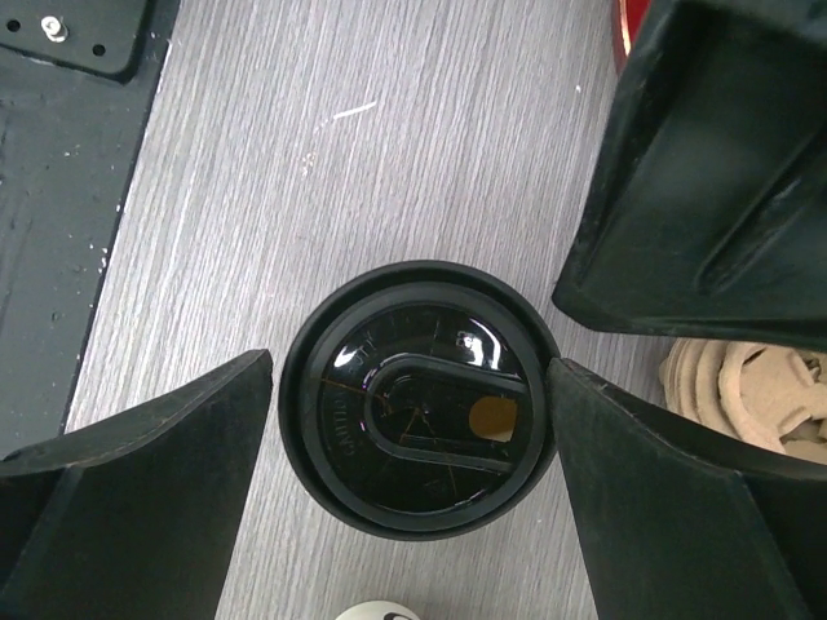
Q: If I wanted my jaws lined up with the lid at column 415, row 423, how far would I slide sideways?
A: right 0.3 centimetres
